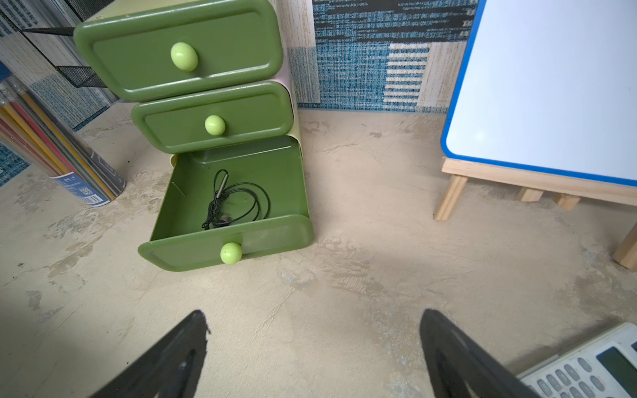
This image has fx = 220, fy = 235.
With respect to the fingers, the bottom drawer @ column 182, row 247 is located on the left.
I can touch the calculator with my fingertips by moving 8.1 inches right, 4.7 inches down and 1.6 inches forward.
The sideways and vertical offset from the gripper's axis to the whiteboard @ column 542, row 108 is 8.3 inches right and 2.5 inches up.
Depth-wise, along the approach, the bottom drawer lies in front of the fingers by 5.7 inches.
The gripper's remaining advance to be level with the whiteboard is 6.3 inches.
